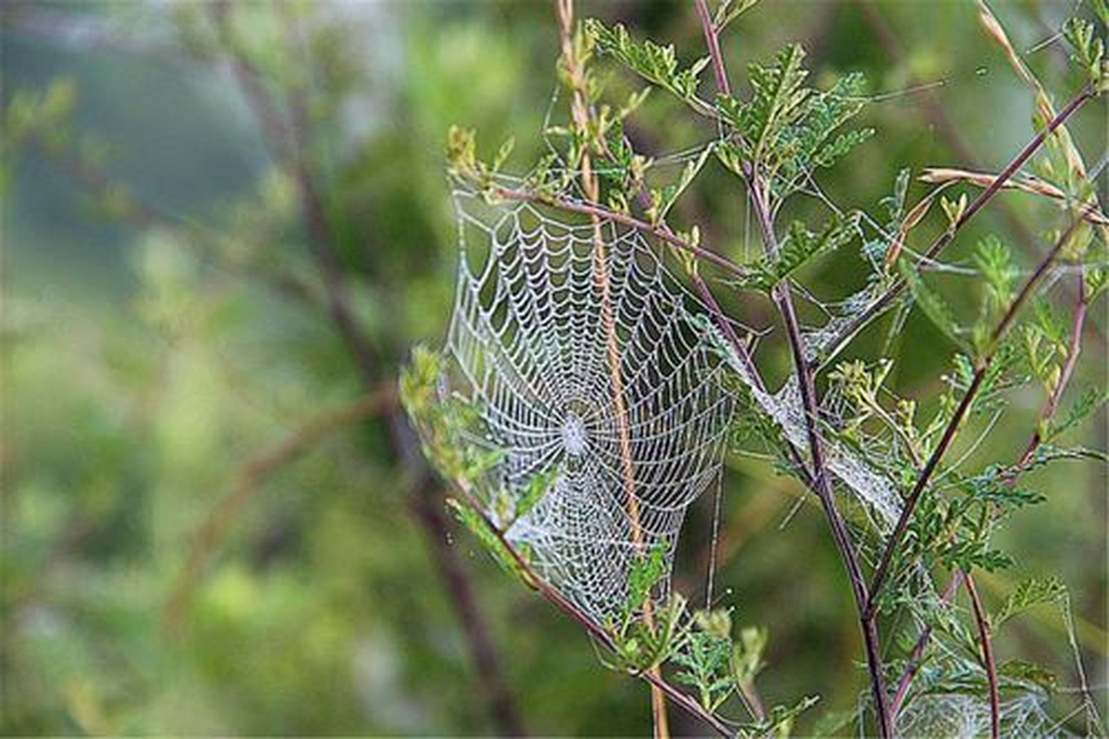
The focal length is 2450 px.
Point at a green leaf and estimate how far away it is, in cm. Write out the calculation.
Location: (801, 249)
Edges: (744, 282), (857, 216)
Size in the image = sqrt((857 - 744)^2 + (282 - 216)^2) = 131 px
Physical size ≈ 4.1 cm
Depth = focal length * physical size / size in the image = 2450 * 4.1 / 131 = 76.7 cm
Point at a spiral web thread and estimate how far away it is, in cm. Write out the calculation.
Location: (573, 391)
Edges: (528, 205), (657, 595)
Size in the image = sqrt((657 - 528)^2 + (595 - 205)^2) = 411 px
Physical size ≈ 17.7 cm
Depth = focal length * physical size / size in the image = 2450 * 17.7 / 411 = 105.5 cm
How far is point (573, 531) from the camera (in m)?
0.97
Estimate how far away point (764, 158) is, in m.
0.78
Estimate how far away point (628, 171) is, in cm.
80.4
